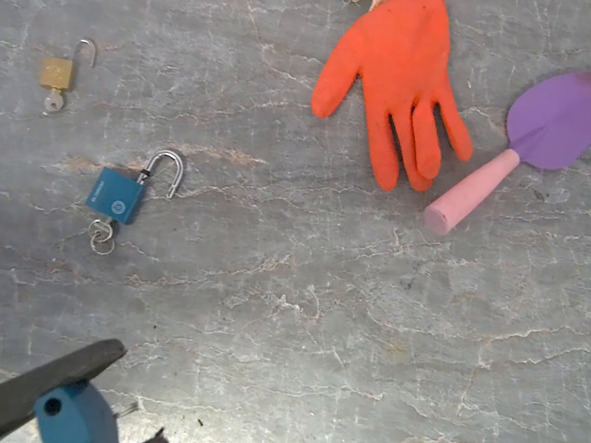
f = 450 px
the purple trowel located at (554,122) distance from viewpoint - 15.5 inches
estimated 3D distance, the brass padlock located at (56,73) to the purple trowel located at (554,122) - 17.5 inches
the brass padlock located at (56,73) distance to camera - 16.0 inches
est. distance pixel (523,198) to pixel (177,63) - 13.1 inches
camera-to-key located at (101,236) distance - 15.4 inches
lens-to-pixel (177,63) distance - 16.4 inches
